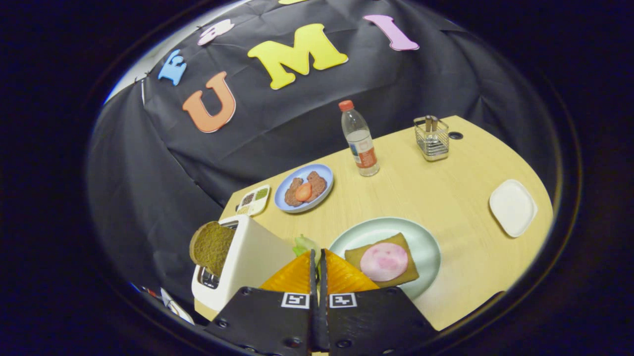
point (347, 162)-the white boxy toaster at (247, 259) closer to camera = The white boxy toaster at (247, 259).
depth at the light wooden counter at (446, 198) = 0.28 m.
distance from camera to the pale green round plate at (426, 242) = 0.22 m.
nearer the camera, point (350, 243) or point (218, 229) = Point (218, 229).
measured distance the white boxy toaster at (247, 259) to the pale green round plate at (426, 242) = 0.29 m.
